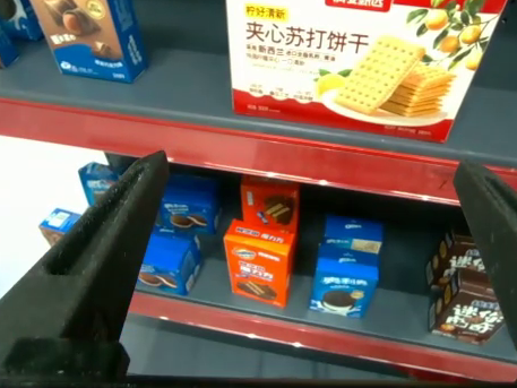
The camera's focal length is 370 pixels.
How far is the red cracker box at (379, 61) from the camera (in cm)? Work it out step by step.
Physical size ≈ 19.7 cm
Edges: (231, 61), (480, 61)
Size in the image = 480 - 231 = 249 px
Depth = focal length × physical size / size in the image = 370 × 19.7 / 249 = 29.3 cm
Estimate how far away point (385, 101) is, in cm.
31.3
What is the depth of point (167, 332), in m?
0.91
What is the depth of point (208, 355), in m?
0.86
